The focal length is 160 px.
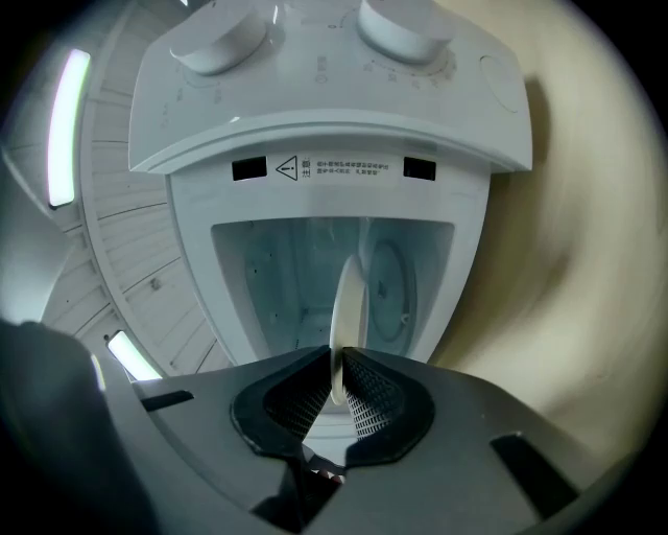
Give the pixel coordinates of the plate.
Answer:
(348,297)

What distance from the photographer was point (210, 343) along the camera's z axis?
2226 millimetres

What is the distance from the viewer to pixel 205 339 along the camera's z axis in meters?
2.12

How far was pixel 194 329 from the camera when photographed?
6.364 ft

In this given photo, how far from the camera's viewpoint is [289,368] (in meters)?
0.07

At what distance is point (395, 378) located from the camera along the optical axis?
0.06m

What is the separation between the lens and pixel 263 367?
2.66 inches

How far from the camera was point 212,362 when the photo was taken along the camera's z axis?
7.047ft
